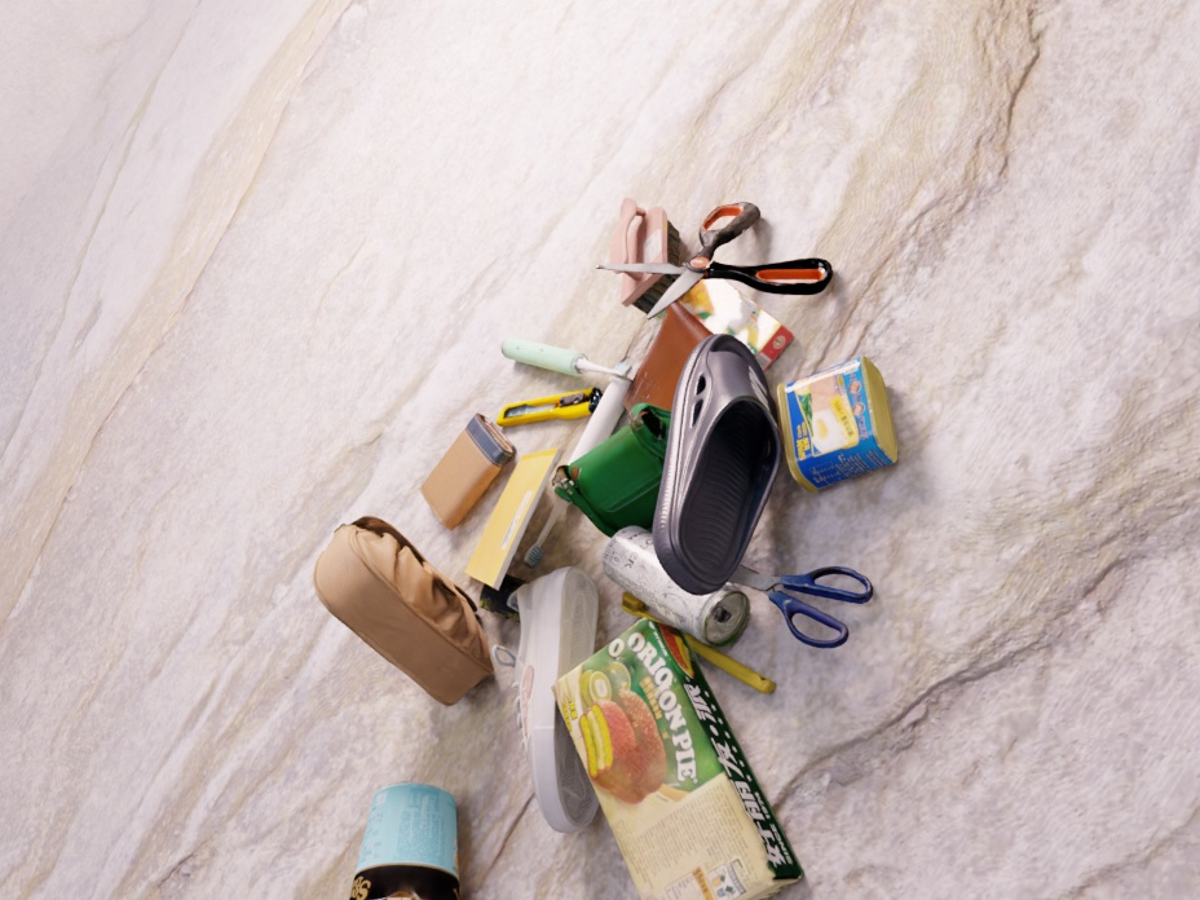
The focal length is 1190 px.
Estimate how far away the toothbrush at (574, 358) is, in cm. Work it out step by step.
Edges: (501, 346), (632, 377)
Real size across the line of sight ~ 14.7 cm
Apparent size = sqrt((632 - 501)**2 + (377 - 346)**2) = 135 px
Depth = focal length * real size / apparent size = 1190 * 14.7 / 135 = 129.6 cm
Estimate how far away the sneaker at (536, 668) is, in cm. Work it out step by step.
Edges: (558, 569), (558, 832)
Real size across the line of sight ~ 24.2 cm
Apparent size = 832 - 569 = 263 px
Depth = focal length * real size / apparent size = 1190 * 24.2 / 263 = 109.5 cm
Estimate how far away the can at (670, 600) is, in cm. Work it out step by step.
Edges: (605, 545), (742, 632)
Real size across the line of sight ~ 14.7 cm
Apparent size = sqrt((742 - 605)**2 + (632 - 545)**2) = 162 px
Depth = focal length * real size / apparent size = 1190 * 14.7 / 162 = 108.0 cm
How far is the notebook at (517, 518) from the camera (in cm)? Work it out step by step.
Edges: (542, 450), (480, 583)
Real size across the line of sight ~ 14.7 cm
Apparent size = sqrt((542 - 480)**2 + (583 - 450)**2) = 147 px
Depth = focal length * real size / apparent size = 1190 * 14.7 / 147 = 119.0 cm
